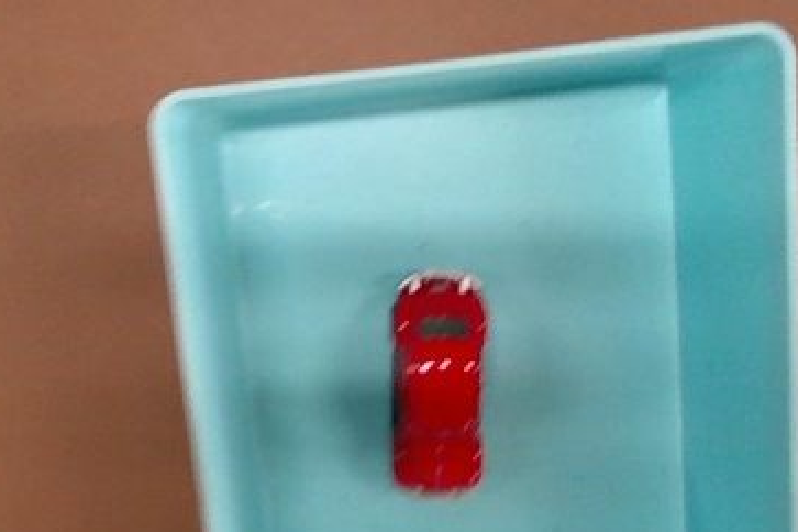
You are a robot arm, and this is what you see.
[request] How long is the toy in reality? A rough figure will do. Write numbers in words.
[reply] One hundred eight millimetres
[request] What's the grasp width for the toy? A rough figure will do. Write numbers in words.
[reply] Forty-two millimetres
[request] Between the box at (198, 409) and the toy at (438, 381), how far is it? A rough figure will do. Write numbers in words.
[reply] One hundred twenty millimetres
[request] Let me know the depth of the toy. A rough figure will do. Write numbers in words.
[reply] Four hundred one millimetres
